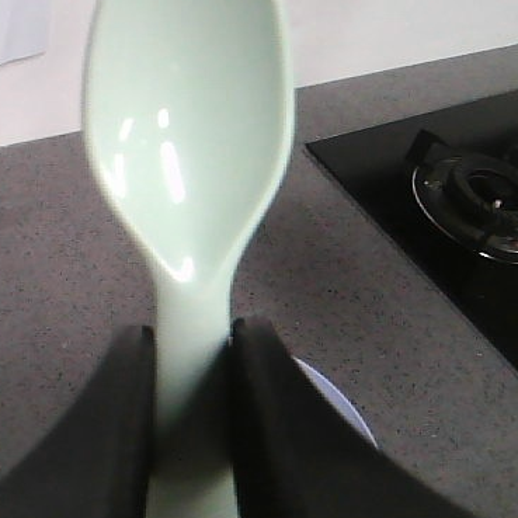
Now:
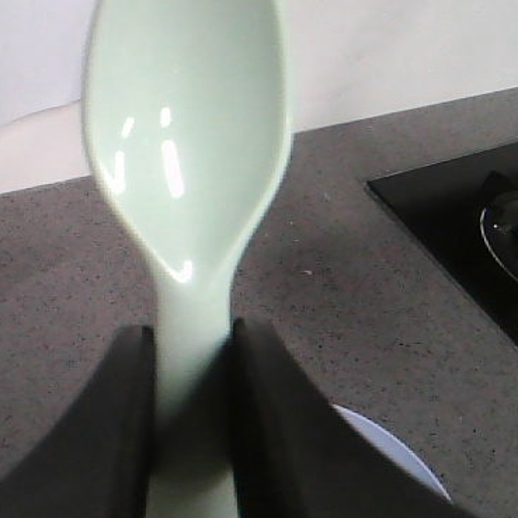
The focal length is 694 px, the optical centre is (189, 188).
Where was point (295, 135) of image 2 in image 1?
hidden
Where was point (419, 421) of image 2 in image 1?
[343, 360]
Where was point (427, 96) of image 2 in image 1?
[367, 63]
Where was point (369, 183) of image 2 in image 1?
[307, 145]
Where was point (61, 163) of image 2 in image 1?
[1, 126]
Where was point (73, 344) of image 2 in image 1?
[11, 295]
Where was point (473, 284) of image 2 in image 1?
[402, 236]
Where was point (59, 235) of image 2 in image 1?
[0, 195]
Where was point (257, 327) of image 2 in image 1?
on the gripper
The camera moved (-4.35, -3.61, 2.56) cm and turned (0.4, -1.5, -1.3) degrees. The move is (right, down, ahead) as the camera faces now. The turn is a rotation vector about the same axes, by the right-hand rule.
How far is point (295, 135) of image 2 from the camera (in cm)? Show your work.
Match in image 1: hidden, so can't triangulate
Estimated depth ~ 83.4 cm
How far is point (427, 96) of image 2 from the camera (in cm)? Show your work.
Match in image 1: (367, 63)
Lens distortion: small
Without the rotation = (367, 63) rotated by (-0.4, 1.5, 1.3) degrees = (389, 71)
Shift in x = 389 - 427 = -38 px
Pixels from centre = 389 - 189 = 200 px
Depth = (focal length * move right - pixels from centre * move ahead) / shift = (694 * (-4.35) - 200 * 2.56) / (-38) = (-3018.9 - 512) / (-38) = -3530.9 / (-38) = 92.9 cm
